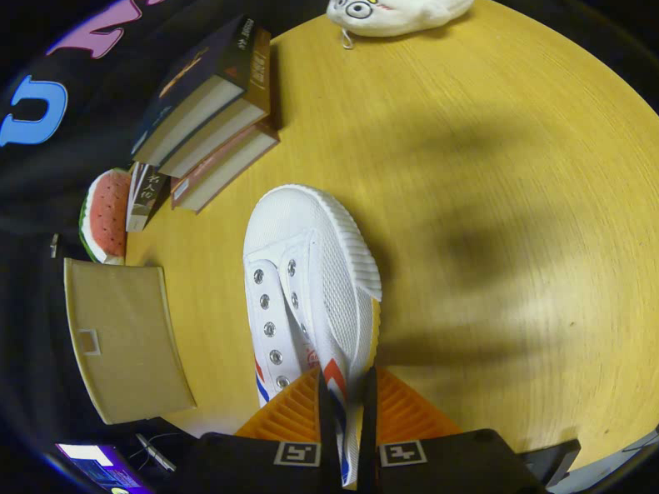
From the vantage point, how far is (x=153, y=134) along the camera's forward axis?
21.9 centimetres

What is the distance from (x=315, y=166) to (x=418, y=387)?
239 millimetres

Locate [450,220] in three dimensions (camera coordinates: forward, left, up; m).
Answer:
(0.179, -0.084, 0.023)

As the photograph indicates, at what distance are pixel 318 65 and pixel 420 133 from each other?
0.211 meters

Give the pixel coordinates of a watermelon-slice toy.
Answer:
(107, 215)

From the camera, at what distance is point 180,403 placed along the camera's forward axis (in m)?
0.322

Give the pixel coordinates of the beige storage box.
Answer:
[122, 340]

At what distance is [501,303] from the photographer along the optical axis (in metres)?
0.150

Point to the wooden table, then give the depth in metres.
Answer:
[519,202], 0.152 metres

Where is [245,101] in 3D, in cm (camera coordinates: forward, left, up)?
(21.6, 8.2, 15.8)

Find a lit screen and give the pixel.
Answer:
(107, 469)

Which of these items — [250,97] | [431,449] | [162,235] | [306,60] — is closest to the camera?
[431,449]

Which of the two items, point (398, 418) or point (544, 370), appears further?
point (544, 370)

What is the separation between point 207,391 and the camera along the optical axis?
1.045ft

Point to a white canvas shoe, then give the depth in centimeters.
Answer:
(310, 286), 12.7 centimeters

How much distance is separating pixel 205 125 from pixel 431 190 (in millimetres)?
226

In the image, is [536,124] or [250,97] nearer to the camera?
[536,124]

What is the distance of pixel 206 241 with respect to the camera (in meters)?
0.341

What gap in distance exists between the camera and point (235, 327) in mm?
288

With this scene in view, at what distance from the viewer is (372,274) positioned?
0.425 feet

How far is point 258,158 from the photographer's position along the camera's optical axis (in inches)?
11.99

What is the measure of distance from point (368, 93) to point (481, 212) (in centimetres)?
17.9
